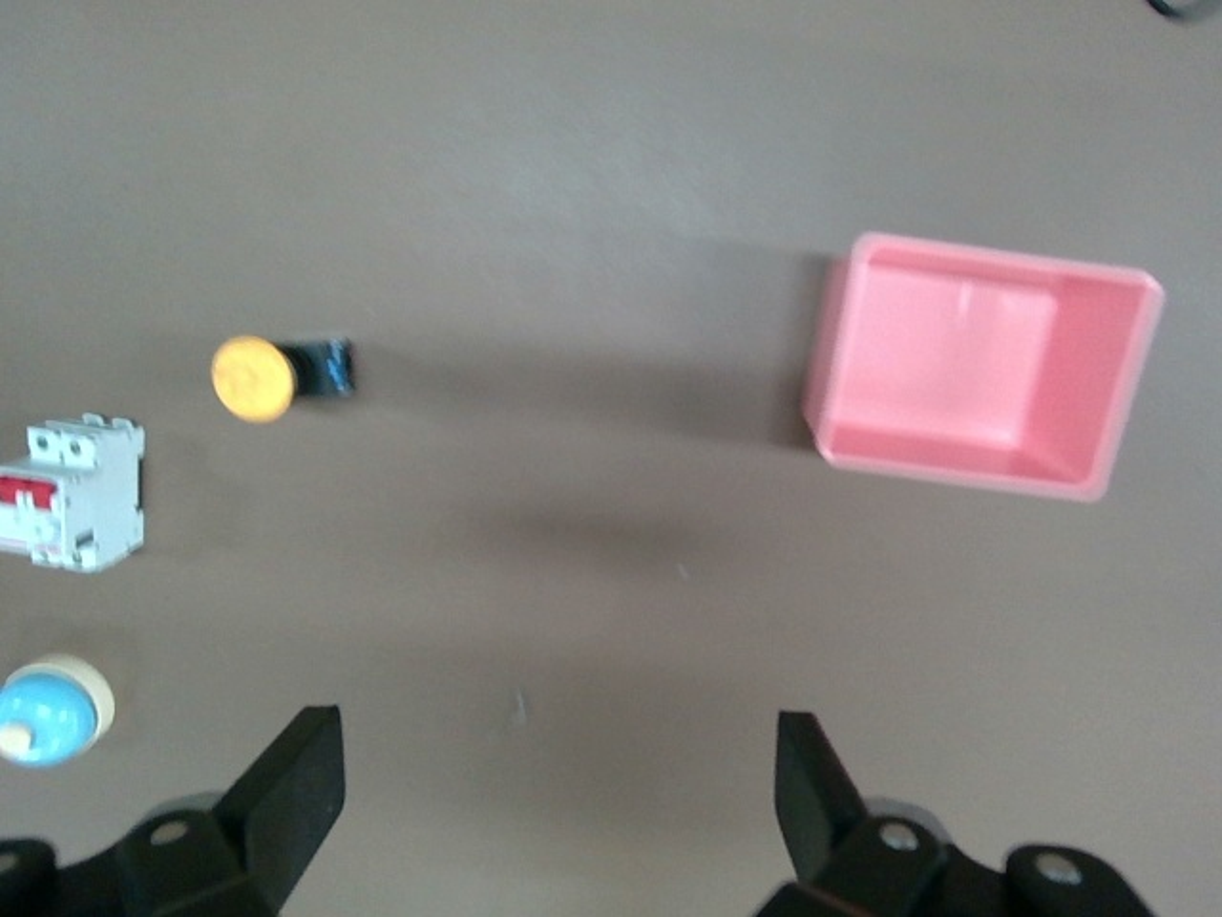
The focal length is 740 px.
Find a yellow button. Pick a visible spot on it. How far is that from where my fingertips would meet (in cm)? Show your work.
Where the fingertips would meet: at (567, 730), depth ≈ 16.4 cm
Yellow button: at (252, 373), depth ≈ 34.3 cm
Forward = object depth - fingertip depth = 34.3 - 16.4 = 17.9 cm
Right of the fingertips ≈ -15.9 cm
Down from the fingertips ≈ -10.1 cm
Straight-line distance = √(forward² + right² + down²) = √(17.9² + (-15.9)² + (-10.1)²) = 26.0 cm
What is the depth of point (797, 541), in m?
0.448
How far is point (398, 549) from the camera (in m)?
0.449
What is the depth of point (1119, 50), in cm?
38.5
